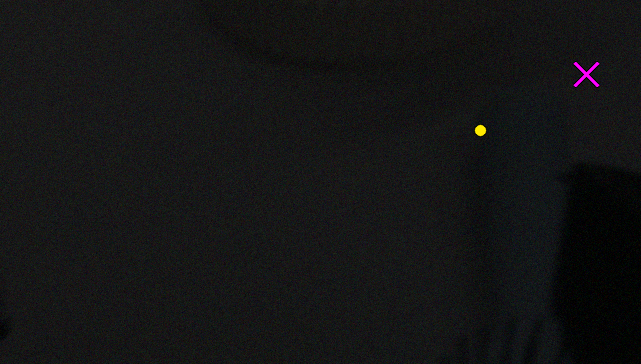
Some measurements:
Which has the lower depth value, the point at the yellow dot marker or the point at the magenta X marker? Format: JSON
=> {"estimate": "point at the yellow dot marker"}
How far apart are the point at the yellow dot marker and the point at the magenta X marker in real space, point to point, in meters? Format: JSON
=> {"estimate_m": 0.096}
